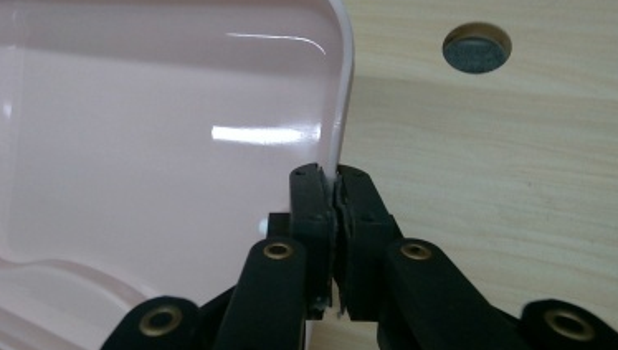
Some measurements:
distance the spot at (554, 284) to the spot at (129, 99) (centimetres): 26.9
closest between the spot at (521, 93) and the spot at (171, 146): spot at (171, 146)
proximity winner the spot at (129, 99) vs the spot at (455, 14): spot at (129, 99)
